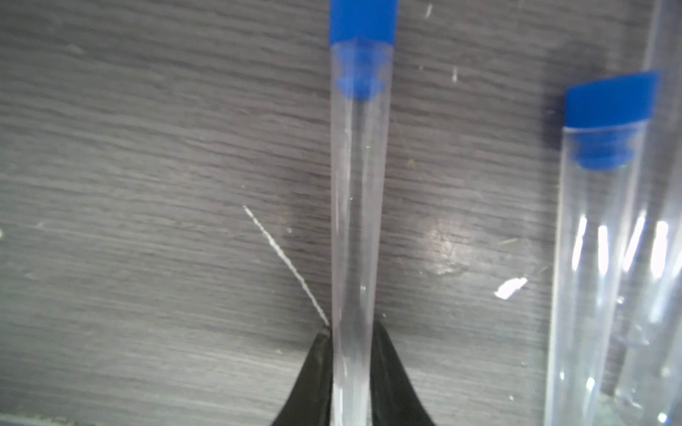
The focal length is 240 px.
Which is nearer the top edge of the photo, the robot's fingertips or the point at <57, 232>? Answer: the point at <57, 232>
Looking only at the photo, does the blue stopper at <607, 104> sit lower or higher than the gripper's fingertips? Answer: higher
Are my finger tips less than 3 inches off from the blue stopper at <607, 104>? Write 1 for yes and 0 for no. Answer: 0
